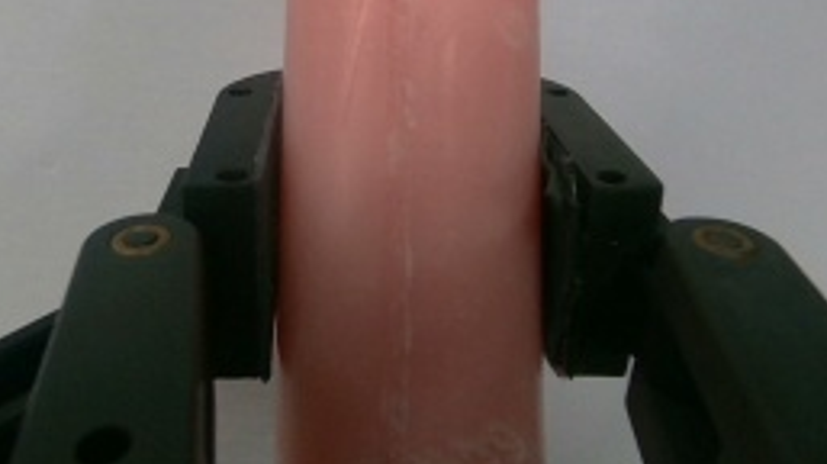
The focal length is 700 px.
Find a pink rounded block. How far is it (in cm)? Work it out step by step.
Position in the image: (410, 172)
Endpoints: (283, 202), (537, 200)
Size in the image = √((537 - 283)² + (202 - 200)²) = 254 px
True size ≈ 3.1 cm
Depth = focal length · true size / size in the image = 700 · 3.1 / 254 = 8.5 cm
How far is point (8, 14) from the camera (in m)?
0.128
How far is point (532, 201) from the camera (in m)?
0.086
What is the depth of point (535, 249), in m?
0.086
